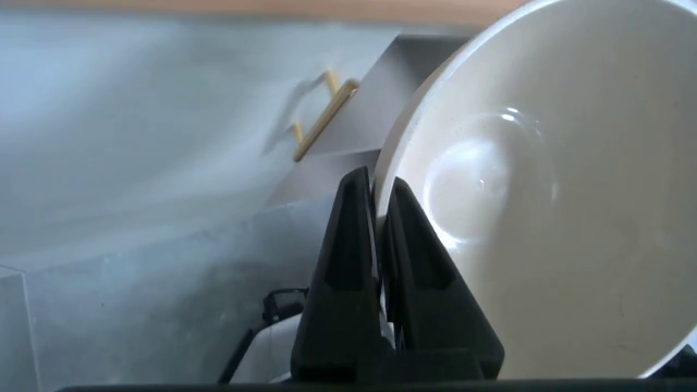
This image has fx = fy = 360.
Along the viewing direction, how far away is the spot at column 259, row 88? Tell me briefly. -> Roughly 26.4 centimetres from the viewpoint.
Camera distance of the spot at column 74, row 145? Tell me briefly. -> About 25.0 centimetres from the camera.
does the camera sit more than 8 centimetres from the spot at column 93, row 63
Reply YES or NO. -> YES.
Camera-wise, the spot at column 402, row 92 or the spot at column 573, row 184, which is closer? Tell me briefly. -> That would be the spot at column 573, row 184.
I need to know which of the spot at column 50, row 126 and the spot at column 88, row 164 is farther from the camera. Tell me briefly. -> Farther: the spot at column 88, row 164
